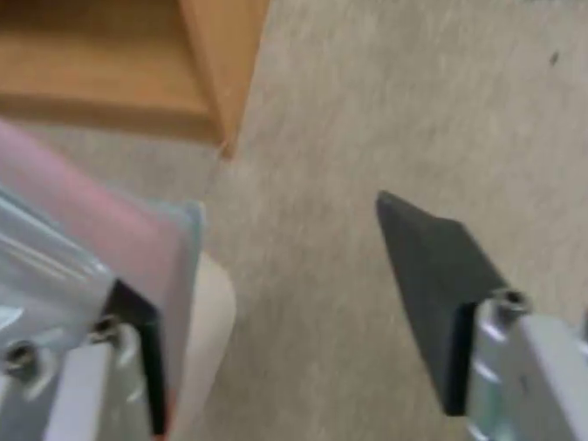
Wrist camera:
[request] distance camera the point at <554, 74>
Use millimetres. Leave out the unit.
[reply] 561
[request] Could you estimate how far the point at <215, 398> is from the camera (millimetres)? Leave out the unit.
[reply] 444
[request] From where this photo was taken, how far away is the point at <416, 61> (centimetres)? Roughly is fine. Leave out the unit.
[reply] 59
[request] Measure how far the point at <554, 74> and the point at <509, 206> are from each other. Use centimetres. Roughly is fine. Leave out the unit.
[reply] 17
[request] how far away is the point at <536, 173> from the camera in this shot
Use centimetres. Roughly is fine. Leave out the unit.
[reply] 51
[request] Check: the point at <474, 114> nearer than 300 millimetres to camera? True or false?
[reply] False.
